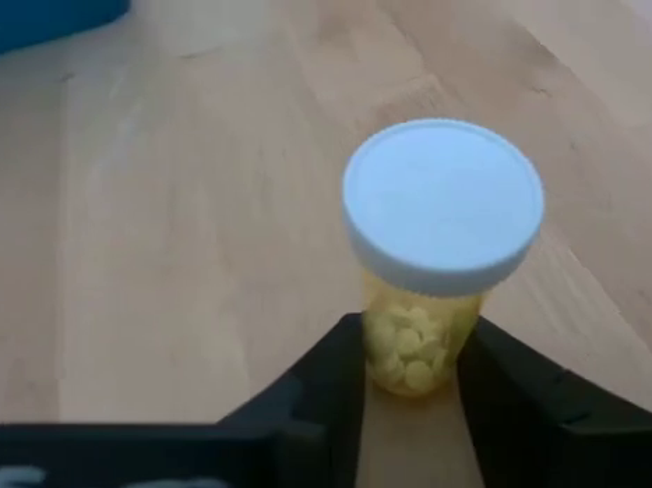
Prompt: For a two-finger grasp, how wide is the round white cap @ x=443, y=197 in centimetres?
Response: 2.5

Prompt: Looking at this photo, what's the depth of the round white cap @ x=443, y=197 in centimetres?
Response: 5.7

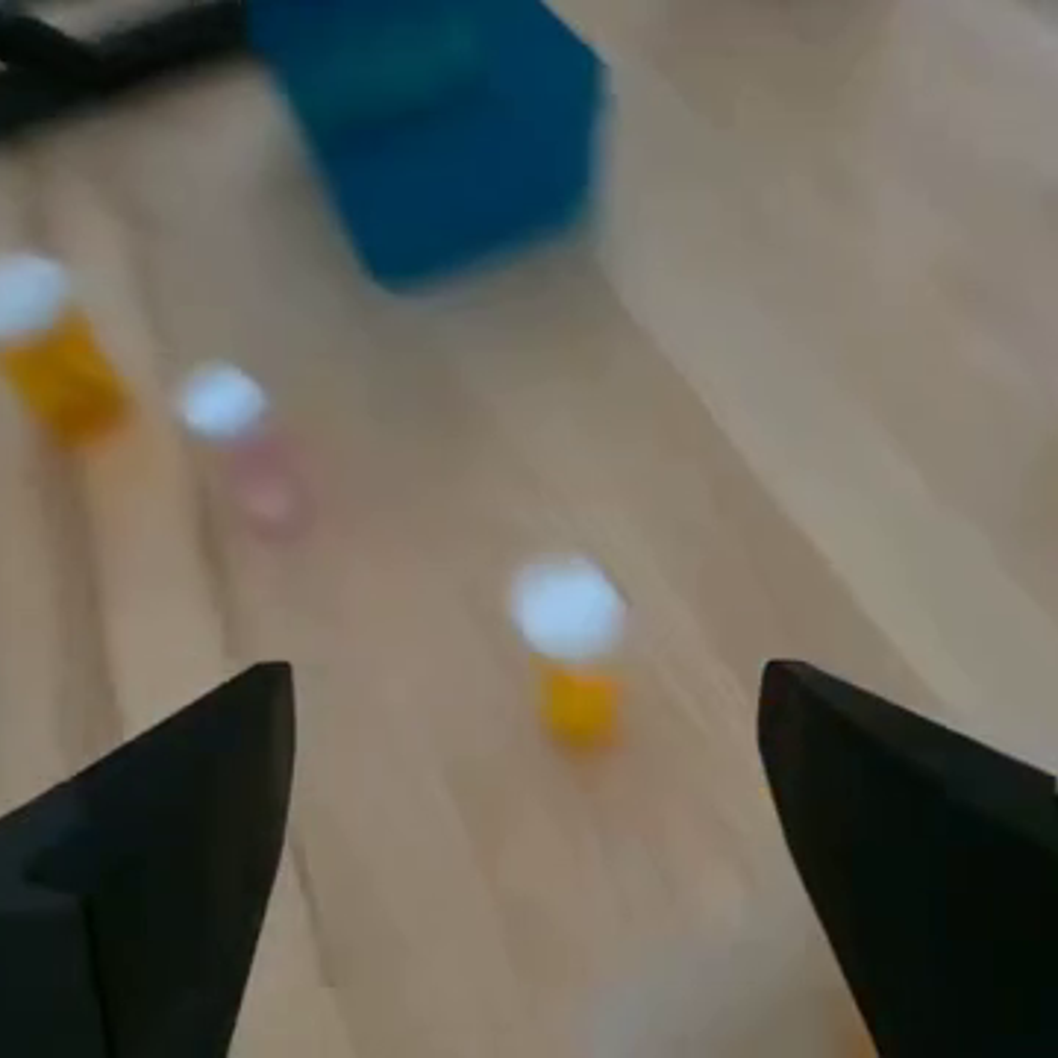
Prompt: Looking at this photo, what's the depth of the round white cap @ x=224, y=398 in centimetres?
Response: 31.5

